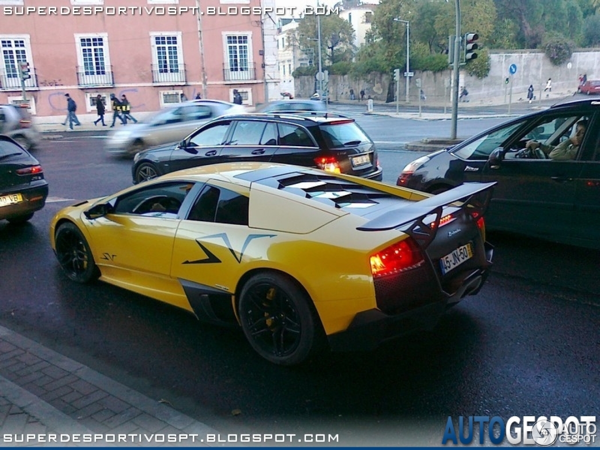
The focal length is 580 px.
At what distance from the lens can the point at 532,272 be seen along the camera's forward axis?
6.04m

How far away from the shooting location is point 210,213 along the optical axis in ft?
15.3

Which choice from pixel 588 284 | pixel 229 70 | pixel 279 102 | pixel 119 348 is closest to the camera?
pixel 119 348

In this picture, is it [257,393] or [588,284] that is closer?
[257,393]

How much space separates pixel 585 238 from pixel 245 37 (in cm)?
3691

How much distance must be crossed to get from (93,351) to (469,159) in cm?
490

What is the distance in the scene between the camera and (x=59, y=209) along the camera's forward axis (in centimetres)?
1005

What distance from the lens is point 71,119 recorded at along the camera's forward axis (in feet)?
107

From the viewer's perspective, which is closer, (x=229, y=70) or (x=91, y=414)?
(x=91, y=414)

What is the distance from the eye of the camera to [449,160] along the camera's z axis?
7.36 metres

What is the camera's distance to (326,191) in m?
4.81

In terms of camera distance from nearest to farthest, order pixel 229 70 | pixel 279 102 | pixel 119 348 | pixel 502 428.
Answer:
pixel 502 428, pixel 119 348, pixel 279 102, pixel 229 70

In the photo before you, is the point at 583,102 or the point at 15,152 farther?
the point at 15,152

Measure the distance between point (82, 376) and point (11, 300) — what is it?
7.03ft

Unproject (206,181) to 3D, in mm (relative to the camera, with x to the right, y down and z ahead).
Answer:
(-784, -368, 4855)

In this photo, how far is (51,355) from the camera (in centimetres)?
441

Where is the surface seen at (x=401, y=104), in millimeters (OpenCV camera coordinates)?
(10202, -12143, 58469)

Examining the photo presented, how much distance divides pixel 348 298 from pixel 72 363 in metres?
2.12

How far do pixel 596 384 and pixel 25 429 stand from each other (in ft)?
11.8

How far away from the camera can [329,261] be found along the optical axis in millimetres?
3830

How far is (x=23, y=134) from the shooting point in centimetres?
1983

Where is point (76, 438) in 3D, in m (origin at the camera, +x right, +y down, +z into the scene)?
(-1.28, 1.22, 3.32)

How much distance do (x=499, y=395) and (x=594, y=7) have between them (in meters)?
81.1
